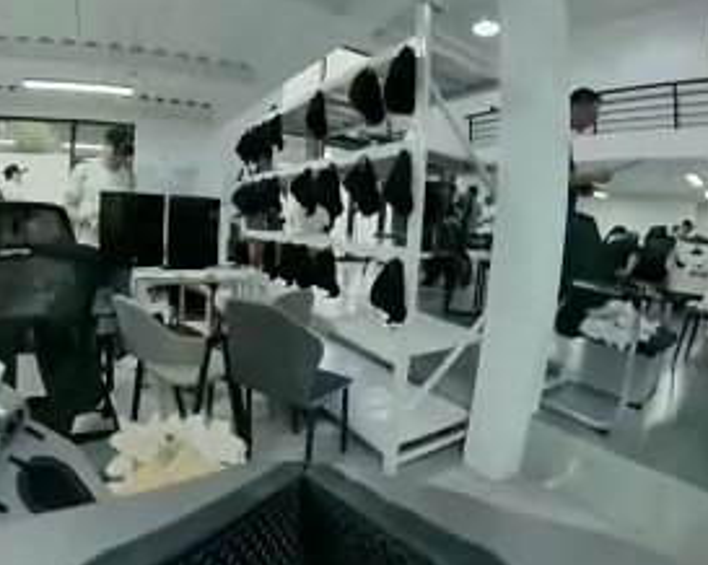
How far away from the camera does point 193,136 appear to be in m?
5.085

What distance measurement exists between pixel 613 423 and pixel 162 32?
4.678 m

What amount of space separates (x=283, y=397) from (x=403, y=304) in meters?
0.601

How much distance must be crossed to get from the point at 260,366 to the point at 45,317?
0.821 meters

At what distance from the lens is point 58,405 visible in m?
1.129

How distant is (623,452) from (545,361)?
53.7 cm

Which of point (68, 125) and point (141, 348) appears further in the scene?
point (68, 125)

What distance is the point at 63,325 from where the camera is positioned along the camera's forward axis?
3.768 ft

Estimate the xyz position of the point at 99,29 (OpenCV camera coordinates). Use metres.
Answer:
(-2.452, -2.524, 2.974)

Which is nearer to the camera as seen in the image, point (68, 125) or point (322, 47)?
point (322, 47)

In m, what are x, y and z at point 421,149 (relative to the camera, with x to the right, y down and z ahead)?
(0.263, -0.508, 1.455)

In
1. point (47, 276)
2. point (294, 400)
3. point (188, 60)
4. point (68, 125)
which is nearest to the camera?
point (47, 276)

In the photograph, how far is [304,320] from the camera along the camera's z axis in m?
2.044

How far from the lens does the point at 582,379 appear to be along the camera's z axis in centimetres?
226.7

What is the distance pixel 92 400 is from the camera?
49.70 inches

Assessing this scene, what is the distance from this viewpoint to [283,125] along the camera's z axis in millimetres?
2516

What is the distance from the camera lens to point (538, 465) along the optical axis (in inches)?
68.88

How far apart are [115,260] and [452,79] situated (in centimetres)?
221.6

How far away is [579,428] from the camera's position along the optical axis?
1665 millimetres

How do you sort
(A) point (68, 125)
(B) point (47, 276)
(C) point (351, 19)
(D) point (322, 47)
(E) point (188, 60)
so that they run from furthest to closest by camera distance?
(A) point (68, 125) → (E) point (188, 60) → (D) point (322, 47) → (C) point (351, 19) → (B) point (47, 276)

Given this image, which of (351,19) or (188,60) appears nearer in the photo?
(351,19)

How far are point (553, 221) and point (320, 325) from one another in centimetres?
126.5

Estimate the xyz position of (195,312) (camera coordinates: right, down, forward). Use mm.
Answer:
(-1148, 222, 2703)
